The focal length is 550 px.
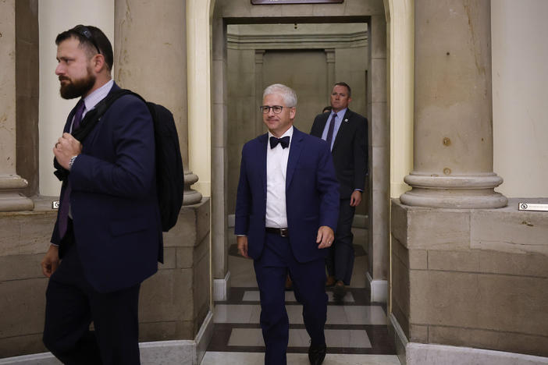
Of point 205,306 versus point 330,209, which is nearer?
point 330,209

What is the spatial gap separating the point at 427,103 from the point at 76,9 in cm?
297

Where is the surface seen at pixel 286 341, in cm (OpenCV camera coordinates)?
(7, 98, 341)

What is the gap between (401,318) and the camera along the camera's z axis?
4059 mm

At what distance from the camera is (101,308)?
2217mm

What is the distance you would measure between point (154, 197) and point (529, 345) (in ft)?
8.65

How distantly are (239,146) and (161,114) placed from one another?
8831mm

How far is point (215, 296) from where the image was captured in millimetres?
5633

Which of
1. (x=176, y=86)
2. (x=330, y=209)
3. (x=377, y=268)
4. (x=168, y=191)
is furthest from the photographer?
(x=377, y=268)

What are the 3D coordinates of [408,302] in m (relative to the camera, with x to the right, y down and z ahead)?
(0.92, 0.82, 3.77)

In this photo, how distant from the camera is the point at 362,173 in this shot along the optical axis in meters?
5.55

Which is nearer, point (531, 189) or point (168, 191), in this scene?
point (168, 191)

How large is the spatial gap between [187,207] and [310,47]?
7.70 meters

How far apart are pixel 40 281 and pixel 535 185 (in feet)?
12.3

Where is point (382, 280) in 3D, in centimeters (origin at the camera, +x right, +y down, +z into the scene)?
(110, 99, 559)

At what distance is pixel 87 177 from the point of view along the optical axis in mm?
2062

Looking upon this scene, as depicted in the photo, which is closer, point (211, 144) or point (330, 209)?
point (330, 209)

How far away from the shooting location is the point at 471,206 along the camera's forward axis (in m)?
3.74

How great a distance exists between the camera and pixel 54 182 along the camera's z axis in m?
4.65

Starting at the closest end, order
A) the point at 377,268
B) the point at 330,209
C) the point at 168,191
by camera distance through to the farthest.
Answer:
the point at 168,191, the point at 330,209, the point at 377,268

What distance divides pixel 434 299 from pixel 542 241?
0.77m

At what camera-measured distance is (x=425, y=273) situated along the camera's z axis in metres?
3.72

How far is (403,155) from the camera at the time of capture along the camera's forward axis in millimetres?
4566
